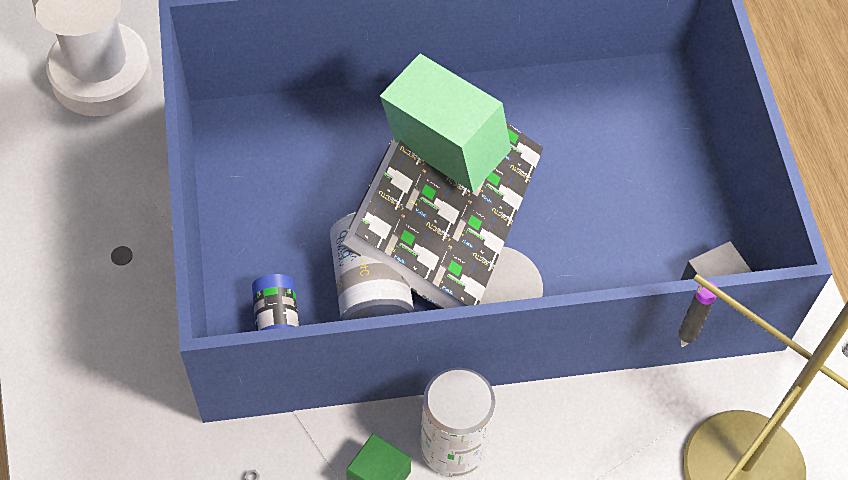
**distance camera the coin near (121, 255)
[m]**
Roughly 1.43m.

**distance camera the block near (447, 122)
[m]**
Roughly 1.29m.

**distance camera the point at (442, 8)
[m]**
Roughly 1.45m.

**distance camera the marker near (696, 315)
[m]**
Roughly 1.18m.

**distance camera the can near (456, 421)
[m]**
Roughly 1.22m.

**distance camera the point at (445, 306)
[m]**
Roughly 1.38m.

